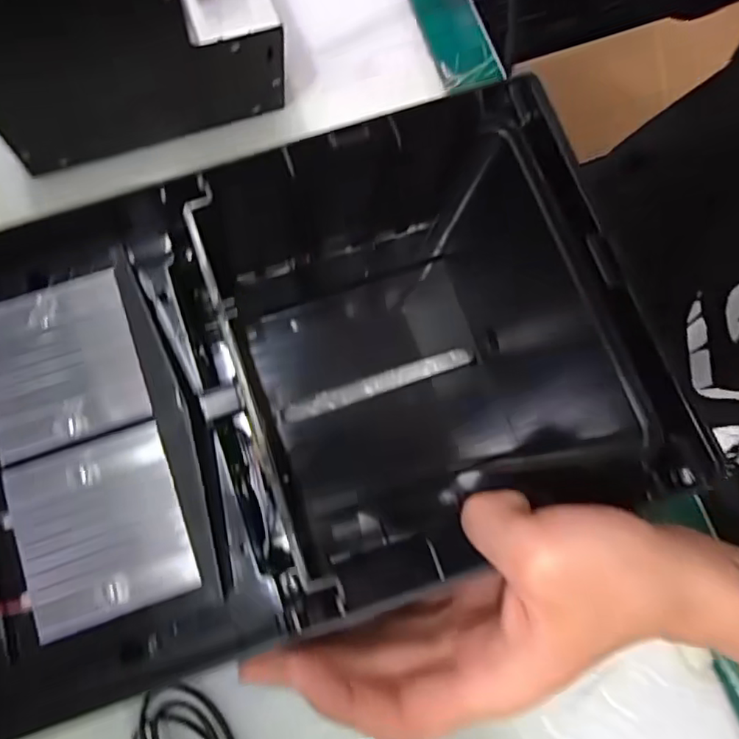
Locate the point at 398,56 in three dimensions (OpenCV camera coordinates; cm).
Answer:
(1.6, -22.6, 41.5)

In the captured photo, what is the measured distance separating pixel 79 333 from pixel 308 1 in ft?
1.072

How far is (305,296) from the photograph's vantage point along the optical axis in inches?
14.35

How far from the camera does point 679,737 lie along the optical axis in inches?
13.97

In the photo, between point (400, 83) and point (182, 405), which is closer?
point (182, 405)

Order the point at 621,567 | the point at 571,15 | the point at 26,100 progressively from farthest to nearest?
1. the point at 571,15
2. the point at 26,100
3. the point at 621,567

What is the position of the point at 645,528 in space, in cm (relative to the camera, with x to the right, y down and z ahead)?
(9.3, 5.5, 21.5)

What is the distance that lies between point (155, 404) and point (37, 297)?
71mm

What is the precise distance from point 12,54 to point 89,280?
0.467ft

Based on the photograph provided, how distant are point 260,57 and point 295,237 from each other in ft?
0.361

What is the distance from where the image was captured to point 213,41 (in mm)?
320

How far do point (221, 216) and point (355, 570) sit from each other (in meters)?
0.220

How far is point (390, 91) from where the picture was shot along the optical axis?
41.9cm

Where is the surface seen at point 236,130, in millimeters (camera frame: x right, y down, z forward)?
(-98, -170, 395)

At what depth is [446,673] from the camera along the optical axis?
0.202 m

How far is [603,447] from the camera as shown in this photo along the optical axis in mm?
354

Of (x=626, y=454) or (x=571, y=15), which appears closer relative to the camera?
(x=626, y=454)

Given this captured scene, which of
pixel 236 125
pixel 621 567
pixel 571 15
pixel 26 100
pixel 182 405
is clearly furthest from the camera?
pixel 571 15

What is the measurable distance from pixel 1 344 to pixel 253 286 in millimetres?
156

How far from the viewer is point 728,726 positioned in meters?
0.359

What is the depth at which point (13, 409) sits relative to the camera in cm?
22.4

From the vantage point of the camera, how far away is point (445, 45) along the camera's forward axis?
1.397 feet

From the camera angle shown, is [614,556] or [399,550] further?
[399,550]
